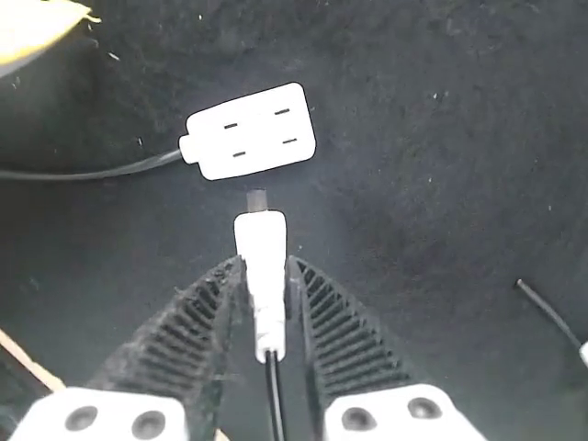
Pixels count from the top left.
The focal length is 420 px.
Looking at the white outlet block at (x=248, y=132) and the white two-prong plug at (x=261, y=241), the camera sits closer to the white two-prong plug.
